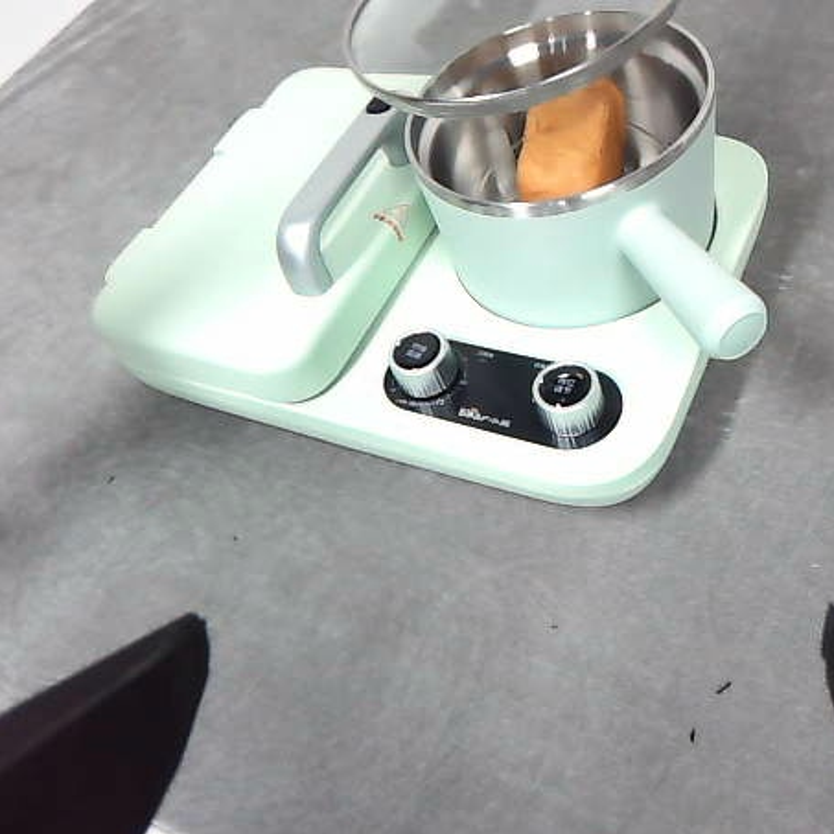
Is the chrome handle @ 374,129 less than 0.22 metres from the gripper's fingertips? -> no
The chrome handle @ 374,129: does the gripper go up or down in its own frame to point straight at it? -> up
